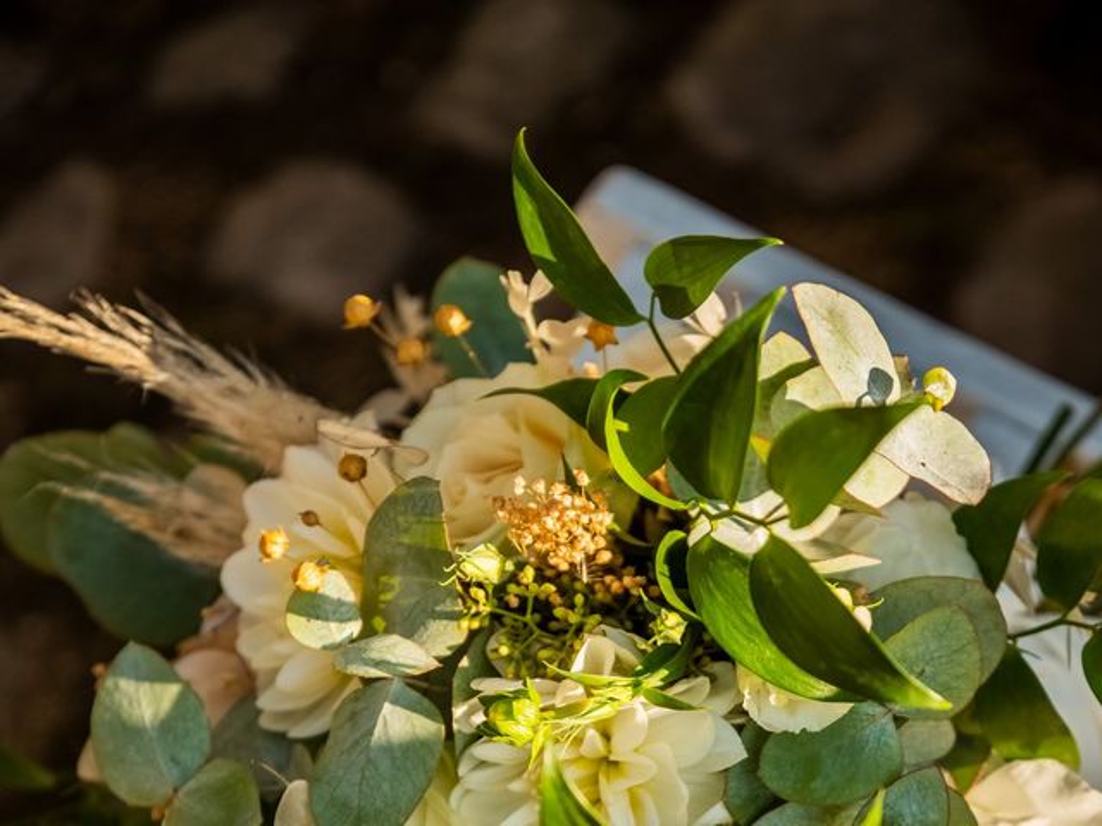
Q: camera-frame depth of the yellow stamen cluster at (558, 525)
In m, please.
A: 0.557 m
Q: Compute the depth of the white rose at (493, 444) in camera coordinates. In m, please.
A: 0.608 m
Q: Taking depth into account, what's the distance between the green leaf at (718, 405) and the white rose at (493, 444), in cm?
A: 10.6 cm
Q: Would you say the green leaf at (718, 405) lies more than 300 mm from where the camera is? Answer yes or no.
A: yes
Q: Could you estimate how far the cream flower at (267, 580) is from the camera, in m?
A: 0.628 m
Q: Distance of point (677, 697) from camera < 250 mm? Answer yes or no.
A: no
